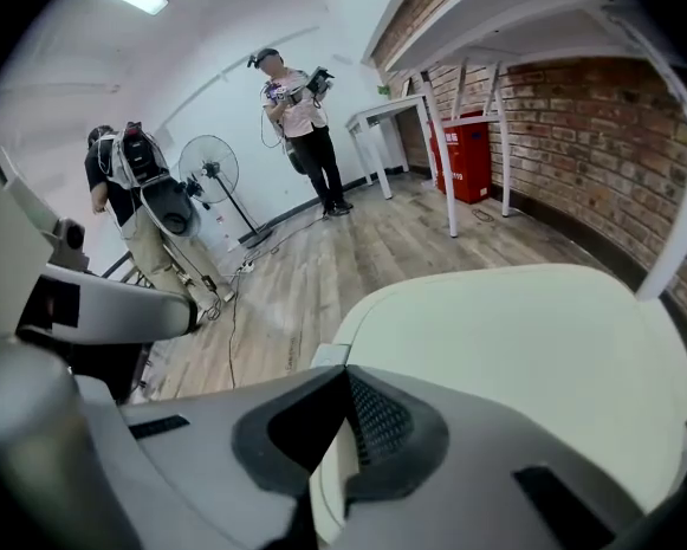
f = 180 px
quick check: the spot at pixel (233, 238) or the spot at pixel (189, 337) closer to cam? The spot at pixel (189, 337).
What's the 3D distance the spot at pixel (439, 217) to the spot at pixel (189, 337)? About 195.6cm.
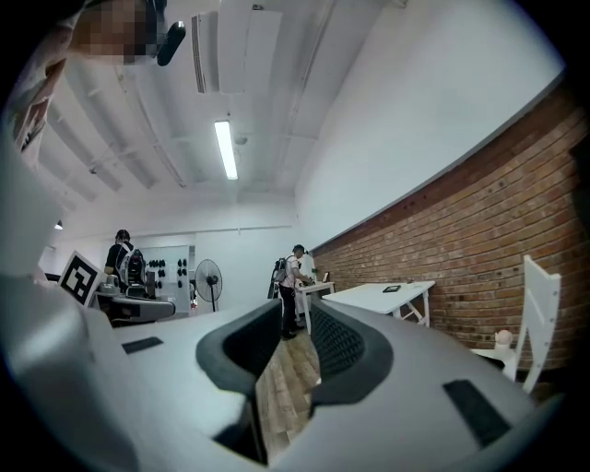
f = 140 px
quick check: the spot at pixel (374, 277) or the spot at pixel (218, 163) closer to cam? The spot at pixel (374, 277).
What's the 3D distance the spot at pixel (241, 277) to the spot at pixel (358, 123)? About 313.7cm.
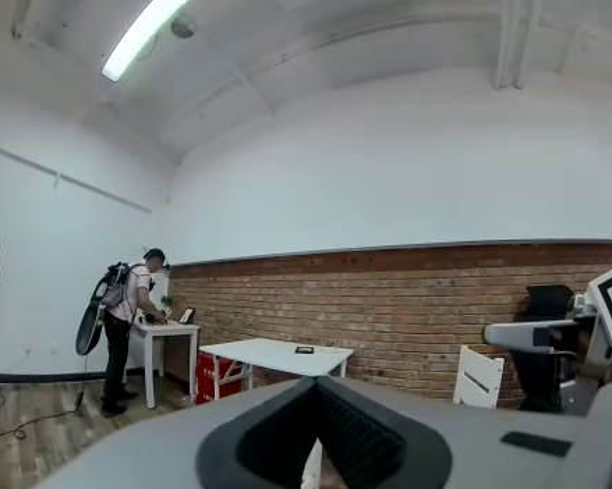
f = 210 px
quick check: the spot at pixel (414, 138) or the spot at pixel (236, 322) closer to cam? The spot at pixel (414, 138).
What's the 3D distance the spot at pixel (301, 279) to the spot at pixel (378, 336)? About 69.9cm.
